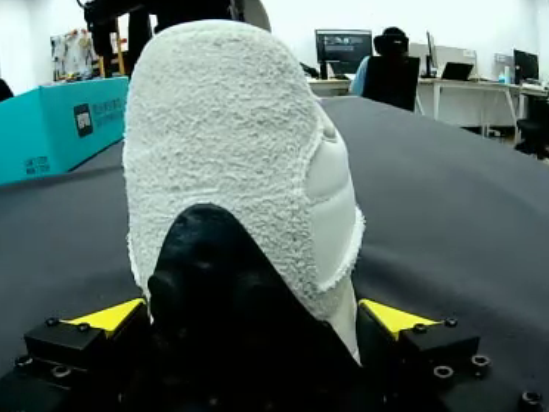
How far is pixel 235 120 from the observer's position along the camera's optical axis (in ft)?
0.244

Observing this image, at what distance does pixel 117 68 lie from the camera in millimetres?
2344

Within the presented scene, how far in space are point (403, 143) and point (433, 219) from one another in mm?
217

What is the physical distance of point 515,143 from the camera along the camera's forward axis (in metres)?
2.906

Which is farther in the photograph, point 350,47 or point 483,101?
point 483,101

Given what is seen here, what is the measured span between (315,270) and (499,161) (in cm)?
35.1

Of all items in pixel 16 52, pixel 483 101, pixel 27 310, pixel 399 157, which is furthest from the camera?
pixel 483 101

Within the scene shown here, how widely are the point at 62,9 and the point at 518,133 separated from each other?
18.148 ft

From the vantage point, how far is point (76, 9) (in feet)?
8.148

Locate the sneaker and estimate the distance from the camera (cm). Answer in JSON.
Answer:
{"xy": [235, 152], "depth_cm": 7.5}

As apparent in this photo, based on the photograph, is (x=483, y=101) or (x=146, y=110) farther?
(x=483, y=101)

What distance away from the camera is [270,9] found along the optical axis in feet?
8.916

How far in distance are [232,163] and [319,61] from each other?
10.502ft

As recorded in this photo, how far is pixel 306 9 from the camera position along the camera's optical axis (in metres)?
2.735

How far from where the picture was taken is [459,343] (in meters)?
0.064

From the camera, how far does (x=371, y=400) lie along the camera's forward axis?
0.278ft

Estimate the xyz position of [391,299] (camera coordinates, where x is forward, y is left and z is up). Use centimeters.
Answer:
(13.9, -5.7, -4.5)

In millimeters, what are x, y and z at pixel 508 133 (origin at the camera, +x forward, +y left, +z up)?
(3351, -3275, 932)
